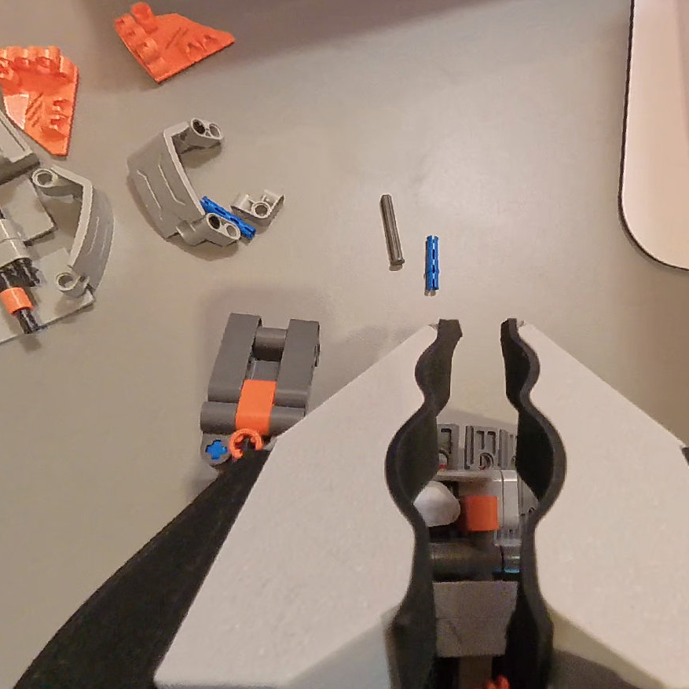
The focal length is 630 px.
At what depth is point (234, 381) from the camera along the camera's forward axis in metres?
0.170

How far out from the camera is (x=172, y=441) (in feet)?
0.845

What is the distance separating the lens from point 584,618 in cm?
6.4

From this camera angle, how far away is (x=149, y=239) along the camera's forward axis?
0.909 feet

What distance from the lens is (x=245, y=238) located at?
27.9 cm

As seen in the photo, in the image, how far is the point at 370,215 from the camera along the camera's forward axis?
11.16 inches
